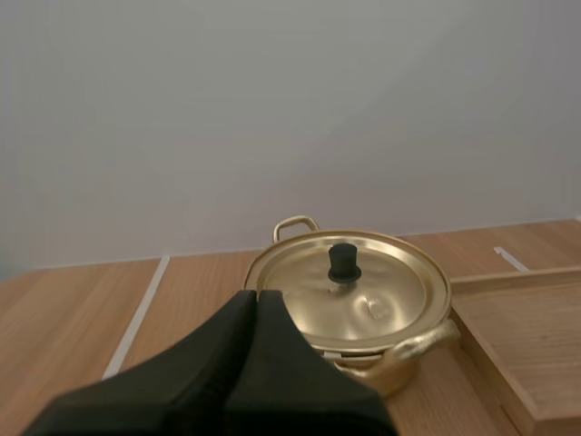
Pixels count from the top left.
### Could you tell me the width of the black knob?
2.0 cm

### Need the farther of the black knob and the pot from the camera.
The black knob

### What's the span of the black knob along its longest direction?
3.3 cm

